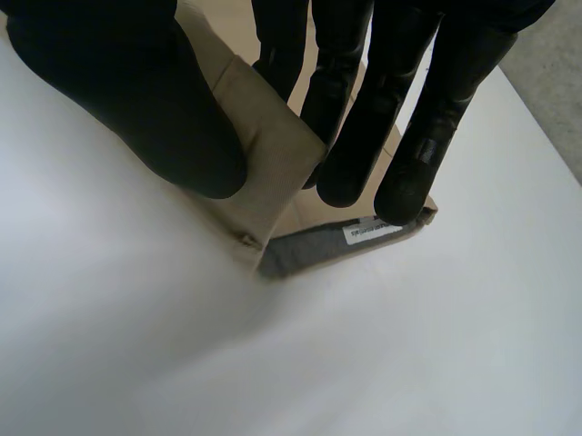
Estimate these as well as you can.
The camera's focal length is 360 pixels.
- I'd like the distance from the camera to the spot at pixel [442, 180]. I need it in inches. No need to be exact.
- Looks like 18in.
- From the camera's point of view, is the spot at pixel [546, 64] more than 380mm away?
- Yes
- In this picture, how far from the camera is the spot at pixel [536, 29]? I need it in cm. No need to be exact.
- Roughly 63cm.
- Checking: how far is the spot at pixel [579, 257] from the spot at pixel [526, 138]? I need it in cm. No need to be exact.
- The distance is about 22cm.
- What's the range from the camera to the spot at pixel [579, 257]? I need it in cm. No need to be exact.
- It's about 54cm away.
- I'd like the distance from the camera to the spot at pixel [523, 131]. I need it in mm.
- Roughly 629mm.
